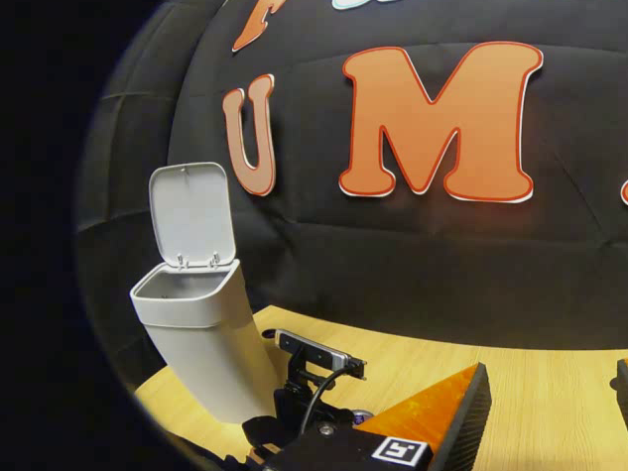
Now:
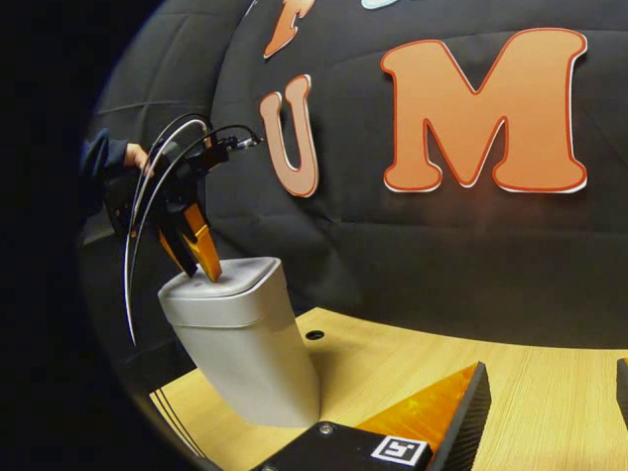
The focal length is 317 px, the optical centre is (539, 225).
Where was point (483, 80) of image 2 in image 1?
[440, 91]
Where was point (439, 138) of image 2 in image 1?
[394, 145]
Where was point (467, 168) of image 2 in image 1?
[420, 175]
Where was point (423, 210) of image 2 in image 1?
[375, 214]
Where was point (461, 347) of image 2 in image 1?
[413, 346]
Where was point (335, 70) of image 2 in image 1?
[299, 71]
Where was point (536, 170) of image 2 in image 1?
[485, 180]
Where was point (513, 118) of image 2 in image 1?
[466, 129]
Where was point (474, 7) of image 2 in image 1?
[440, 14]
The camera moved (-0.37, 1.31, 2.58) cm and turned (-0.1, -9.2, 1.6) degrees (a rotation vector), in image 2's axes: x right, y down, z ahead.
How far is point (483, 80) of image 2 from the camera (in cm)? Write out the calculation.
Match in image 1: (440, 91)
Lens distortion: too large to triangulate
Depth: about 42.3 cm
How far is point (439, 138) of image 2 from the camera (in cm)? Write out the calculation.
Match in image 1: (394, 145)
Lens distortion: too large to triangulate
Depth: about 45.6 cm
